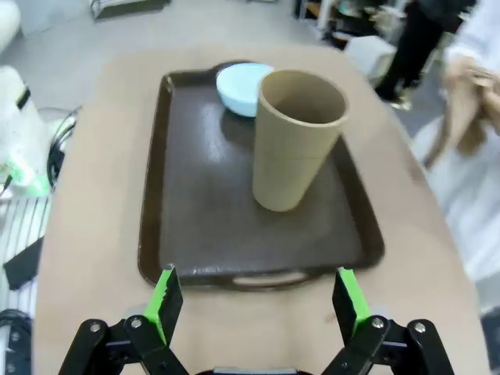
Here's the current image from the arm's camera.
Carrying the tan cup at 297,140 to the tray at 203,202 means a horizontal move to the left in the frame.
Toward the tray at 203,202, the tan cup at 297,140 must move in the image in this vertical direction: down.
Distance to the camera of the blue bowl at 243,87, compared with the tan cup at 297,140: farther.
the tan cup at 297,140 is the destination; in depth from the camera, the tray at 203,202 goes closer
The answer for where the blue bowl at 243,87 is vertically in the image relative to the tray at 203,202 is up.
